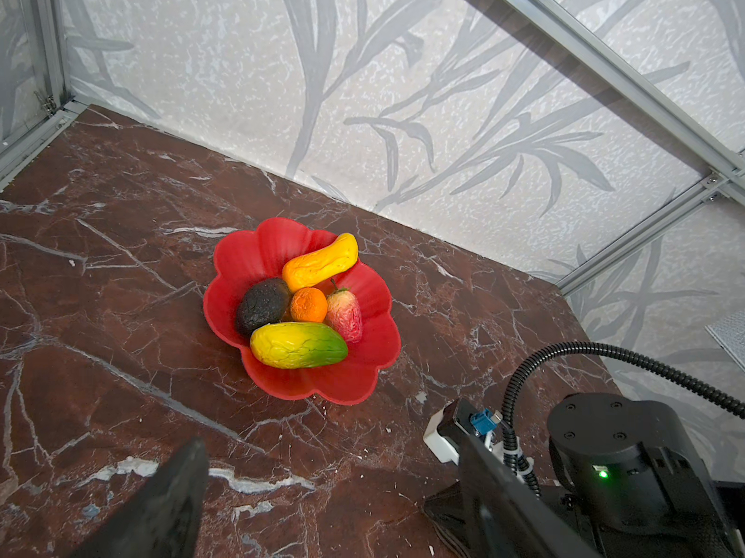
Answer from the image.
> Would the hand remain short of the green light at <601, 474> following a 6 in forward move along its axis? Return JSON.
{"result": false}
> Determine the axial distance between the fingertips and the round cap at <591, 418>. (Unit: inches) Return JSON.
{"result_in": 3.6}
> In the wrist view, how should the gripper be shifted to sit in line with the green light at <601, 474> (inches)? Return JSON. Use signs: + is right and up.
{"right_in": 6.7, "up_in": -4.2}
> What is the remaining forward travel for the fingers to reach the blue plug at <483, 419> (inches)? Return JSON.
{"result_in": 5.4}
> left or right of the jaws: the blue plug at <483, 419>
Return JSON.
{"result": "right"}
